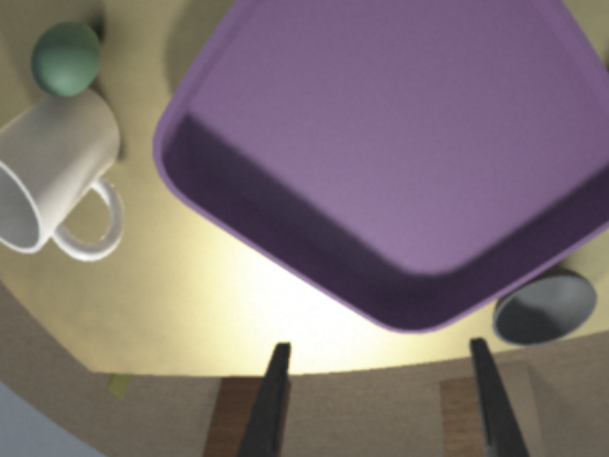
From the look of it, the tray @ (x=402, y=111) is 194 mm from the camera.
Of the ball @ (x=65, y=59) and the bowl @ (x=545, y=308), the camera is farther from the bowl.
Pixel (x=554, y=286) sits deeper in the scene than the mug @ (x=47, y=172), by 78 mm.
From the lens, pixel (x=261, y=88) is about 199 mm away.
The distance from the mug @ (x=47, y=172) to the tray @ (x=402, y=111) is 189 mm.
The camera is separated from pixel (x=8, y=20) by 188 mm.
